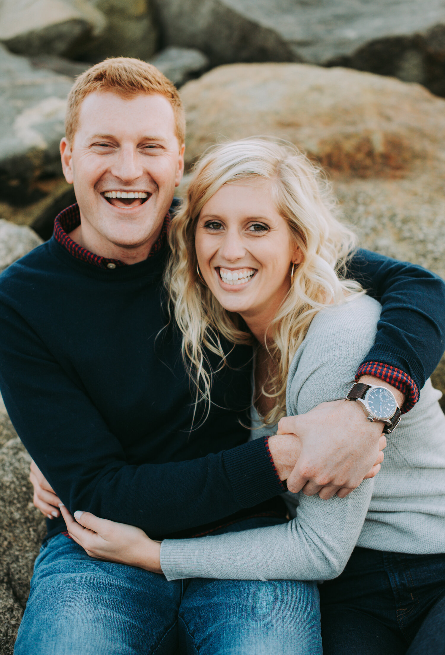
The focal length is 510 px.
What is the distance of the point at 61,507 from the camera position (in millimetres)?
1841

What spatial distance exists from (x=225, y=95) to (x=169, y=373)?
2.57 metres

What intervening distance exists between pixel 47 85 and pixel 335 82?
2.21 meters

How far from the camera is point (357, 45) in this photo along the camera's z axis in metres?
4.51

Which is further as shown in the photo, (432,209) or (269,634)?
(432,209)

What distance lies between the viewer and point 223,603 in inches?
64.0

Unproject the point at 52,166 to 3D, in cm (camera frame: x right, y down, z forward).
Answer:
(-120, -114, 357)

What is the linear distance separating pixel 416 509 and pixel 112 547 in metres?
1.02

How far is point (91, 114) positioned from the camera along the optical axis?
1922 mm

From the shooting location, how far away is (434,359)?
1.66 m

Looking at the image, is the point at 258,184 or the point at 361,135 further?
the point at 361,135

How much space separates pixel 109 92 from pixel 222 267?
31.2 inches

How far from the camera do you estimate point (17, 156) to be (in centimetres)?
344

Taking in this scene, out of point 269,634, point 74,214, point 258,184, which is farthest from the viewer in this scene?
point 74,214

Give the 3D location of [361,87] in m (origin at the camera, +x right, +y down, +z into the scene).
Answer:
(0.98, -1.70, 3.59)

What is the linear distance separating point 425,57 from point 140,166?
3670 millimetres

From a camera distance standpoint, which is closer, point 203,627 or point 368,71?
point 203,627

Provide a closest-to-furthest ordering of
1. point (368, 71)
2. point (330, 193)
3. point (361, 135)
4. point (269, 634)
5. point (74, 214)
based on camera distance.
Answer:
point (269, 634)
point (74, 214)
point (330, 193)
point (361, 135)
point (368, 71)

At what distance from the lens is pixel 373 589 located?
1729 millimetres

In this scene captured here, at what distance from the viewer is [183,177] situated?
2.71 meters

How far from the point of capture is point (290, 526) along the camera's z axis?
64.9 inches

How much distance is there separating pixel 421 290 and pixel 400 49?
362 cm

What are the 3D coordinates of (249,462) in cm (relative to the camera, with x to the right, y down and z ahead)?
(9, 43, 162)
